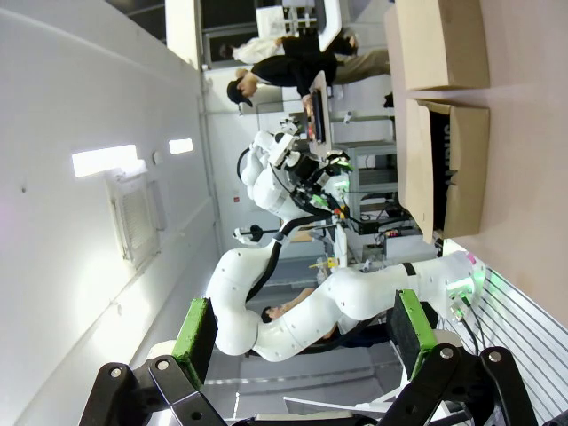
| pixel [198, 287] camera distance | 14.8 feet |
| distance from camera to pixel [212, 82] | 18.2 feet |
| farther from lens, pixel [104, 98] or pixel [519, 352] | Pixel [104, 98] |
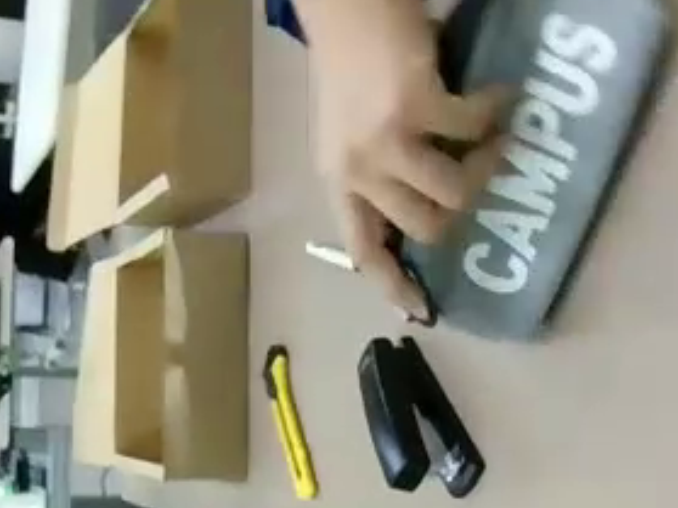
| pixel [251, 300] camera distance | 2.8 feet |
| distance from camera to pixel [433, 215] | 1.5 feet |
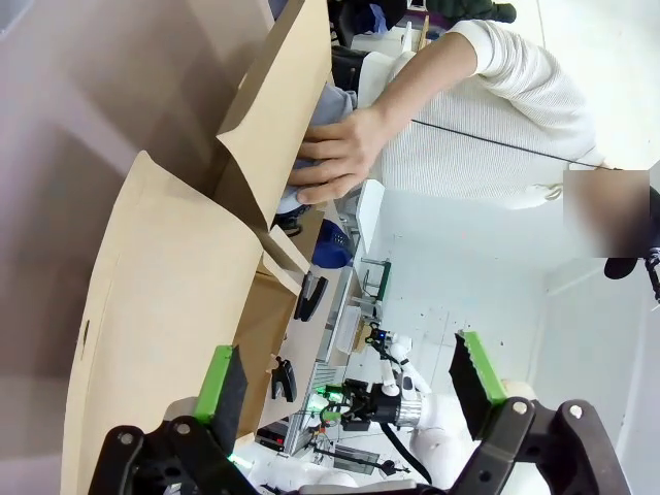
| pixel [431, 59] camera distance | 1.6 feet |
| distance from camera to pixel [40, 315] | 0.7 feet |
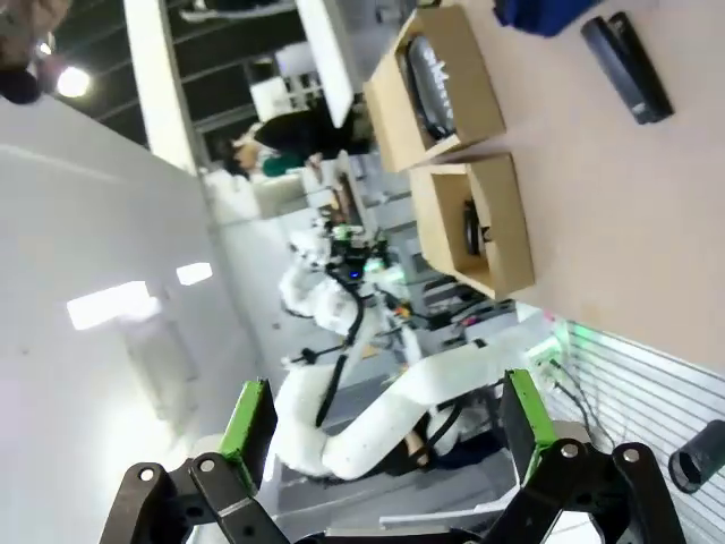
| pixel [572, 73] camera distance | 1.4 feet |
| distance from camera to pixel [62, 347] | 5.8 feet |
